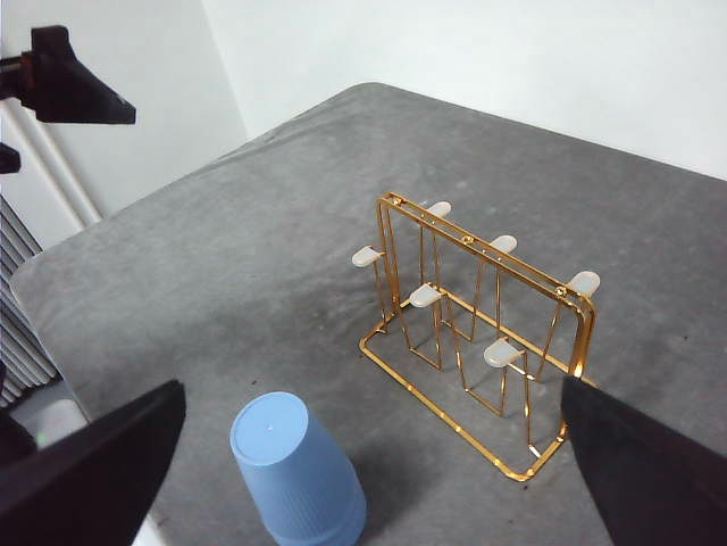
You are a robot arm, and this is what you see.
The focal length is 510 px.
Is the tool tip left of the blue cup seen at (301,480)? No
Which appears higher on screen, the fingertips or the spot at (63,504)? The fingertips
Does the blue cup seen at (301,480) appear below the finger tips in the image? Yes
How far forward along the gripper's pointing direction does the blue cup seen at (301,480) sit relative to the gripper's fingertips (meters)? 0.178
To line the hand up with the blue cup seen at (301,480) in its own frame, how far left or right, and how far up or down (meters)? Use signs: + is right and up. [-0.050, -0.194]
